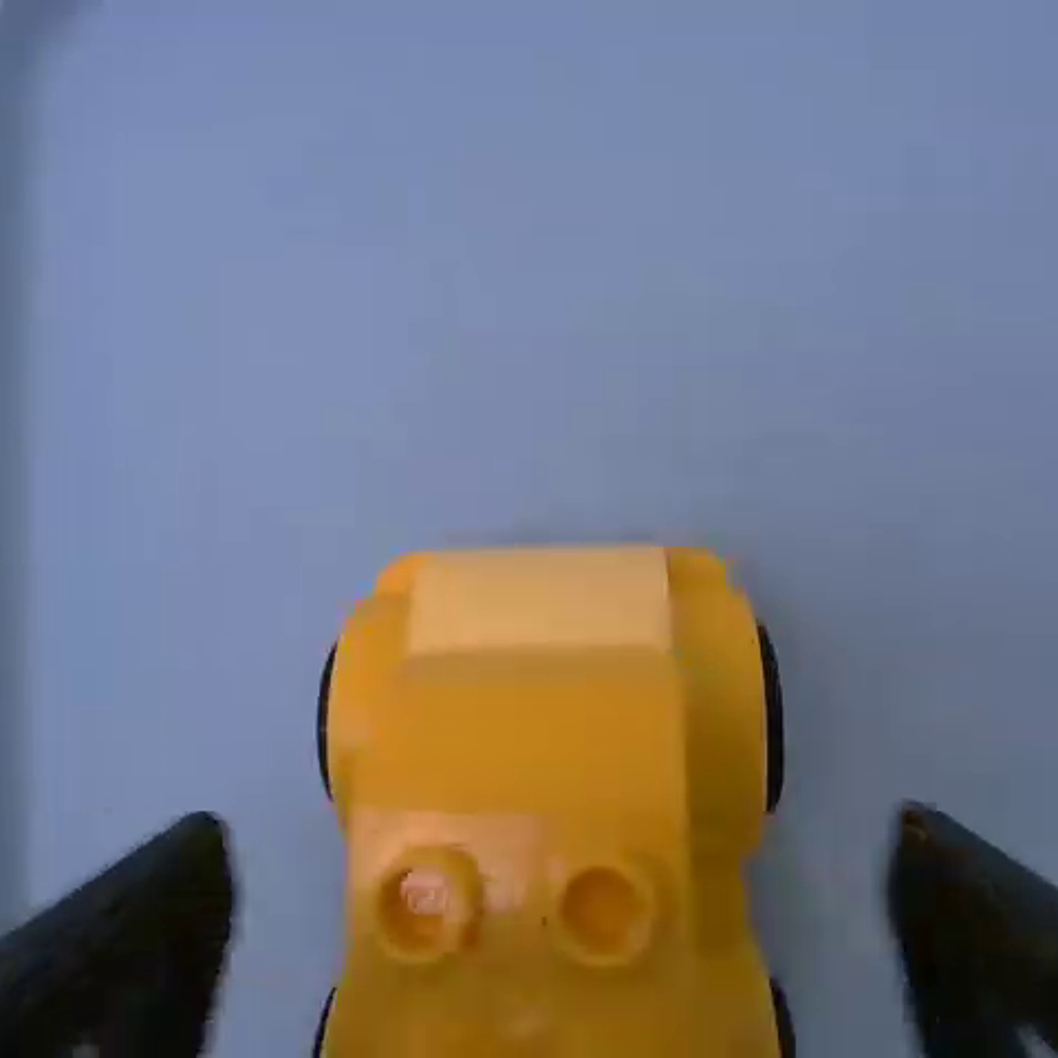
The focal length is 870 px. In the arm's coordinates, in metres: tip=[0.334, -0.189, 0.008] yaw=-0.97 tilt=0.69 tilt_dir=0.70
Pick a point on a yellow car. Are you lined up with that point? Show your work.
Yellow car: at (552, 721)
Spot straight below the gripper: (557, 856)
Error right in the image ≈ 0.000 m
Error up in the image ≈ 0.014 m
Image right, in the arm's axes = (cos(yaw), sin(yaw)) = (cos(-0.97), sin(-0.97)) = (0.565, -0.825)
Image up, in the arm's axes = (-sin(yaw), cos(yaw)) = (0.825, 0.565)
Move = error right * image right + error up * image up = 0.000 * (0.565, -0.825) + 0.014 * (0.825, 0.565) = (0.012, 0.008) m
New position = tip + move = (0.334, -0.189) + (0.012, 0.008) = (0.346, -0.181) m
Length of the move = sqrt(0.012^2 + 0.008^2) = 0.014 m
Lined up (within 0.02 m)? 0.014 < 0.02, so yes
